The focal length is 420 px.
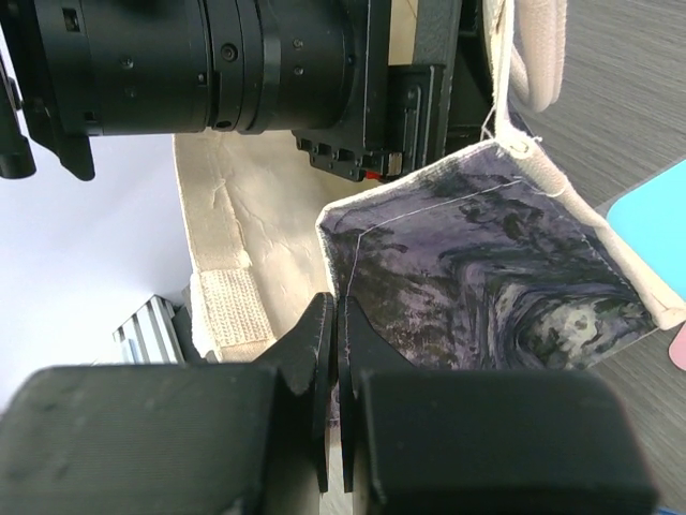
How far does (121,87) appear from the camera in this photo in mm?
129

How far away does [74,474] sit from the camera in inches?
1.16

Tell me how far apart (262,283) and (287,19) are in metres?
0.106

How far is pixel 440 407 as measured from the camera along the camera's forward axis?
0.033 m

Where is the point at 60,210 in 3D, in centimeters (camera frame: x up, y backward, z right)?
(5.1, -45.9, -31.4)

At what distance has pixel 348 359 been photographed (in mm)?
88

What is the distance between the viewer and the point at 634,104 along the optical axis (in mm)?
388

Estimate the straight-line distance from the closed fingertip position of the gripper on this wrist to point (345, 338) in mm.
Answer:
48

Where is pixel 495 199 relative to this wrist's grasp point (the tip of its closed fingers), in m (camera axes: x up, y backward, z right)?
(0.038, 0.004, 0.055)

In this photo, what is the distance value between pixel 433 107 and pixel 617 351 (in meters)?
0.275

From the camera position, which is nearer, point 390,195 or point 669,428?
point 390,195

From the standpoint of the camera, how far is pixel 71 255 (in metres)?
0.499

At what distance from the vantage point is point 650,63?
1.302ft

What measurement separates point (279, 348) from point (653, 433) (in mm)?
323

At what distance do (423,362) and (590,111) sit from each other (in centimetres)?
35.3

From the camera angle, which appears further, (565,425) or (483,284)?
(483,284)

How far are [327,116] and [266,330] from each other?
0.302 ft

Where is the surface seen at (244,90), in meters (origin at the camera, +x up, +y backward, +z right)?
(0.059, -0.148, -0.035)

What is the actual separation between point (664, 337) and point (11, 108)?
396 millimetres

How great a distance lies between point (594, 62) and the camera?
42.4 cm

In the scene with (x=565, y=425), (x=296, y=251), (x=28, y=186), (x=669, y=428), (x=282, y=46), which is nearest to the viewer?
(x=565, y=425)

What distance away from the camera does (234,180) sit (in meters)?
0.218

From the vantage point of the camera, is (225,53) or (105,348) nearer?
(225,53)

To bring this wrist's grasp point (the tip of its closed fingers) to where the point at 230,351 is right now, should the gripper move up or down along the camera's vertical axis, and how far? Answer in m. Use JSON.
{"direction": "down", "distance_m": 0.020}

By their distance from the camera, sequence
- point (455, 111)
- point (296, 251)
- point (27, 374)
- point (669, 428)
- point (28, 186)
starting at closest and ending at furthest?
point (455, 111), point (296, 251), point (669, 428), point (28, 186), point (27, 374)

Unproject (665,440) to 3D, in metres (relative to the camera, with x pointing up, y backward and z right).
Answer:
(-0.127, -0.288, 0.222)

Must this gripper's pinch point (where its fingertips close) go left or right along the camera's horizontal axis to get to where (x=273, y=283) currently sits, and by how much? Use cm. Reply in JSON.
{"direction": "left", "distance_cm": 3.0}
